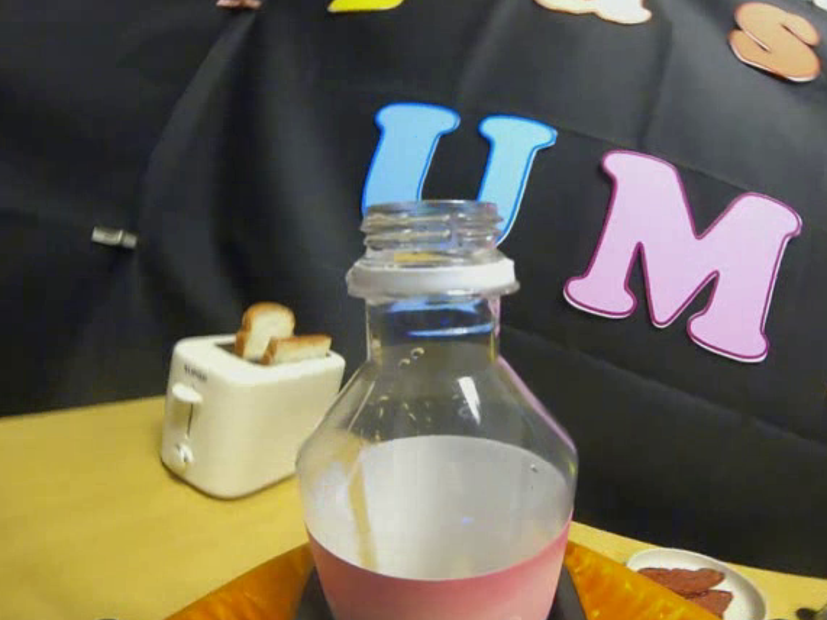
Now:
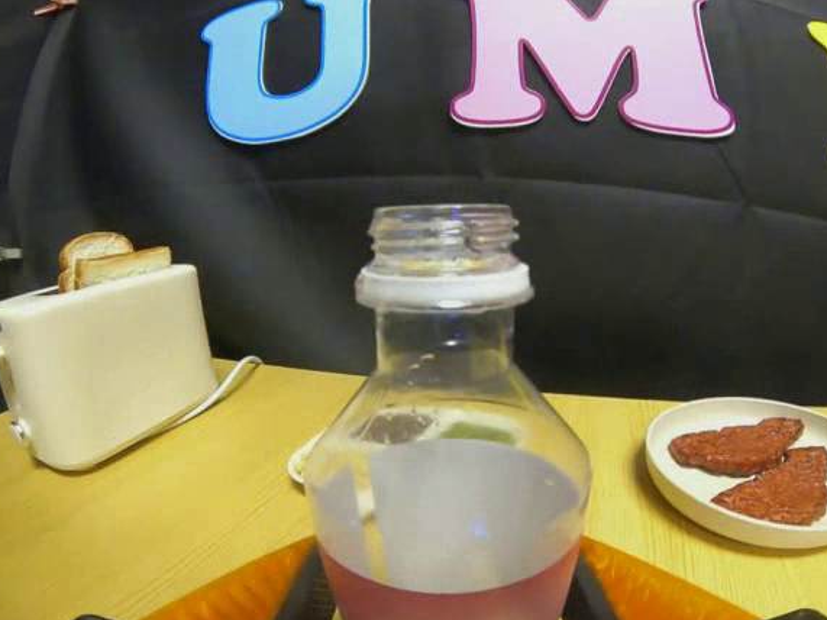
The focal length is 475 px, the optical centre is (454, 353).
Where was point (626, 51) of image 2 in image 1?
[713, 274]
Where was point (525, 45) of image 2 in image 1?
[639, 248]
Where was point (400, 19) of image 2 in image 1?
[553, 184]
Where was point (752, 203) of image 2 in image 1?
[752, 415]
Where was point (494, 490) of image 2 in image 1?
moved
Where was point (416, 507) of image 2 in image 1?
moved
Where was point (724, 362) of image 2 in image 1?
[687, 523]
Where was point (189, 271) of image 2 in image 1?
[332, 359]
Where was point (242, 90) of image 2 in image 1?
[400, 193]
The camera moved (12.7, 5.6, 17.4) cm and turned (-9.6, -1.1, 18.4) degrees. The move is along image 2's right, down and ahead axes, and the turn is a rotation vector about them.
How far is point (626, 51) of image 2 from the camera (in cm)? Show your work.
In image 1: (713, 274)
Lens distortion: too large to triangulate
Depth ≈ 44.1 cm
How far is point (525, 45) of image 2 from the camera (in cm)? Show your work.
In image 1: (639, 248)
Lens distortion: too large to triangulate
Depth ≈ 46.7 cm
